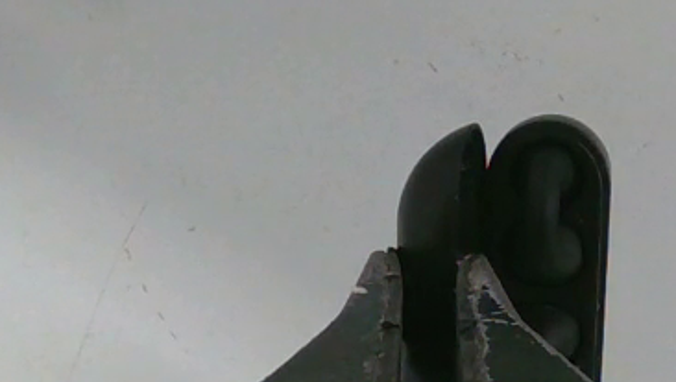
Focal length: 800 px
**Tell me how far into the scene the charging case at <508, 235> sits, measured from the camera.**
5.8 in

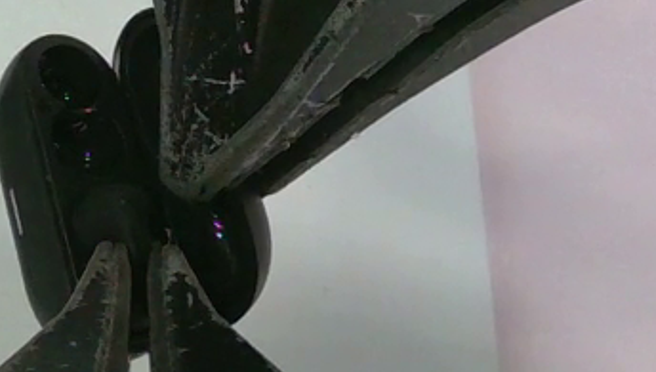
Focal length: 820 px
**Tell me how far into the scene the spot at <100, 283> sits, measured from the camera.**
4.5 in

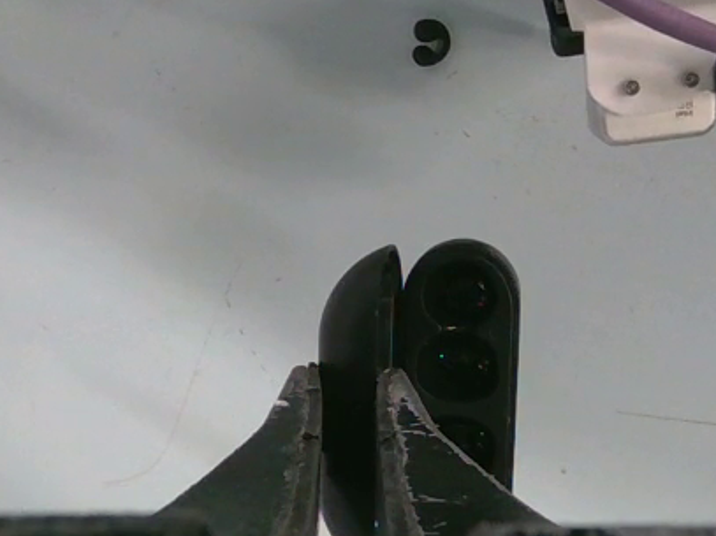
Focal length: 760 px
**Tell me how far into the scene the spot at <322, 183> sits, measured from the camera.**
18.3 in

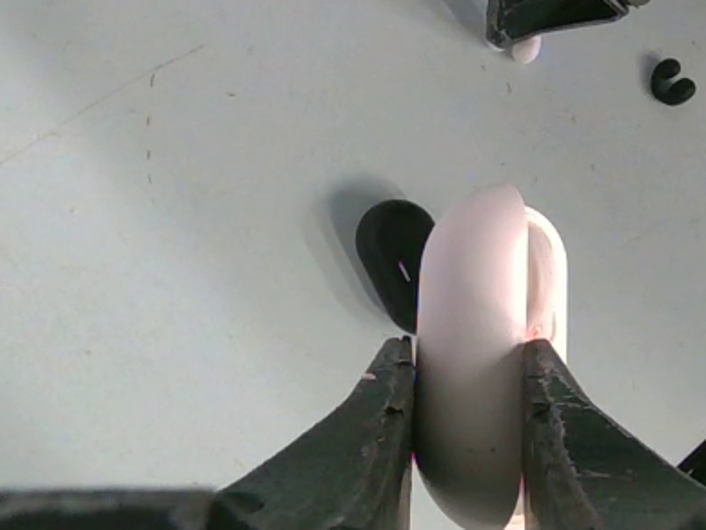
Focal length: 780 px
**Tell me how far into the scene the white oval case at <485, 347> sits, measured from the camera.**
5.2 in

